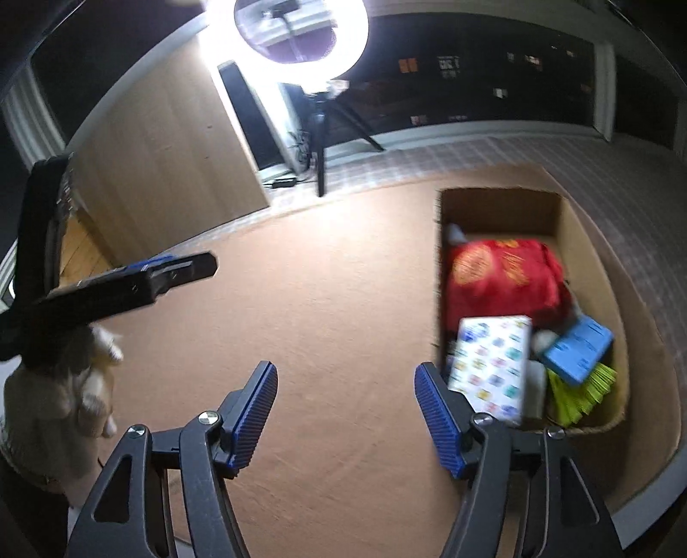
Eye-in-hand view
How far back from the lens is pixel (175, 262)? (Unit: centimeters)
17.3 centimeters
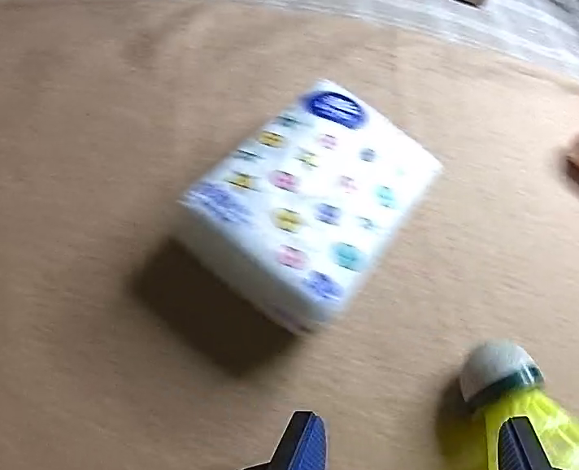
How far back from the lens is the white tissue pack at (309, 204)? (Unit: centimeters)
14.5 centimeters
